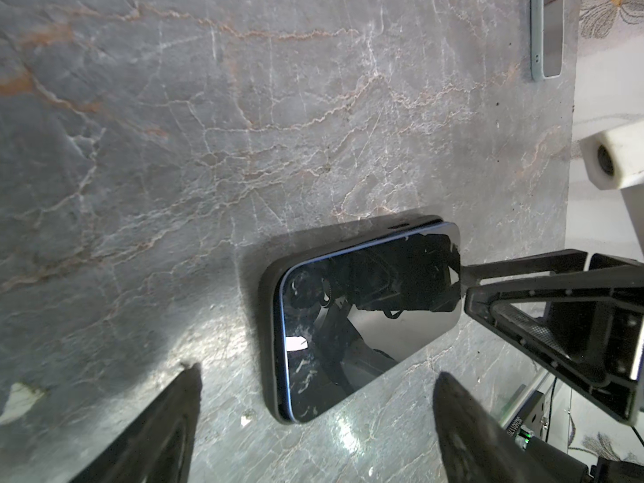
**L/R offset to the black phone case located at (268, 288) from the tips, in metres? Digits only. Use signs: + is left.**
0.020

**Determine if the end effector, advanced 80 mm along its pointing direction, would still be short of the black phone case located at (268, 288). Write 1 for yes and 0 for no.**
0

